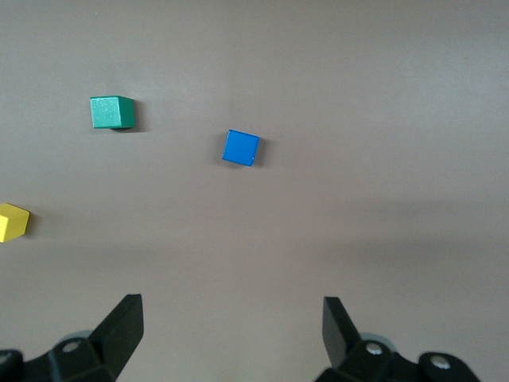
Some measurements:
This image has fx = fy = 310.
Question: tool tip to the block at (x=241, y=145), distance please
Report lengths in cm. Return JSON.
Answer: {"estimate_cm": 34.1}

